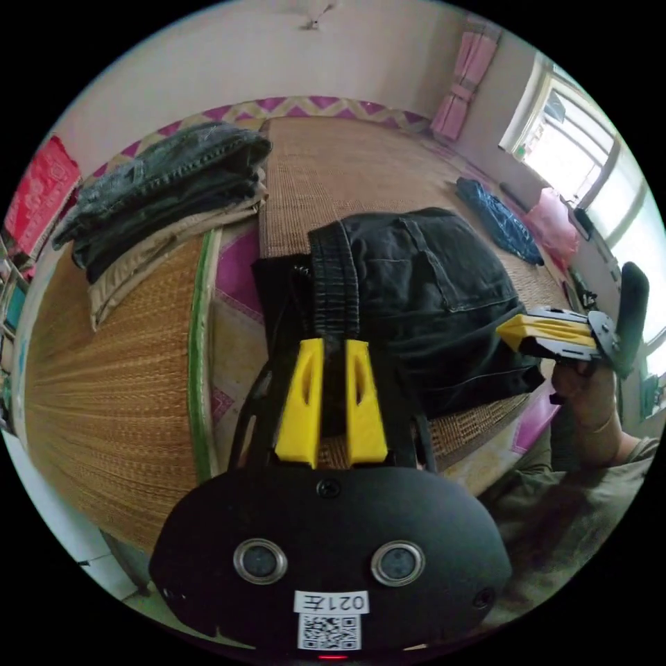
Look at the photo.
Is the separation between pixel [303, 239] and the camera under 28 in? True or false?
true
What is the distance between pixel [402, 198] and pixel [318, 207], measured point to point? In inches, please. Reply in plain English.
Close to 9.6 in.
Work out how far pixel [186, 395] is from pixel [356, 173]. In inches, please. Reply in plain English.
It comes to 25.7 in.
Report the depth value at pixel [186, 395]. In inches, please. Reply in plain English.
Looks like 7.3 in.
How far from the camera would you say pixel [234, 331] is? In inches, please. Reply in plain English.
Maybe 9.9 in.
Pixel [309, 227] or pixel [402, 198], which one's closer? Reply in plain English.
It's pixel [309, 227].
Say the depth of pixel [318, 207]. In inches, please. Reply in plain English.
I'd estimate 13.7 in.
How far away from the viewer does pixel [356, 173] sit? In inches, please. Reply in plain English.
I'd say 17.7 in.
